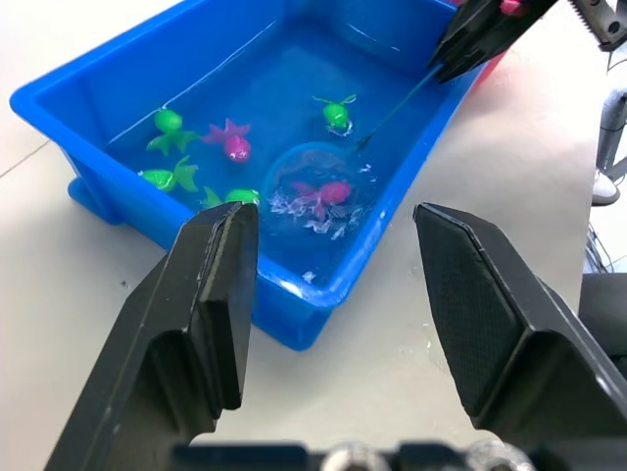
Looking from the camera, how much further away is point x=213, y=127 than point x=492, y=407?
~7.6 inches.
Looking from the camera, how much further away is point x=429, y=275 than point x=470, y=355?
~0.8 inches.
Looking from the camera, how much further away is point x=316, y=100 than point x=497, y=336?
~9.6 inches.
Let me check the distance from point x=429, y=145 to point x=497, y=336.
~6.9 inches.
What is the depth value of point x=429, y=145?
~8.6 inches.
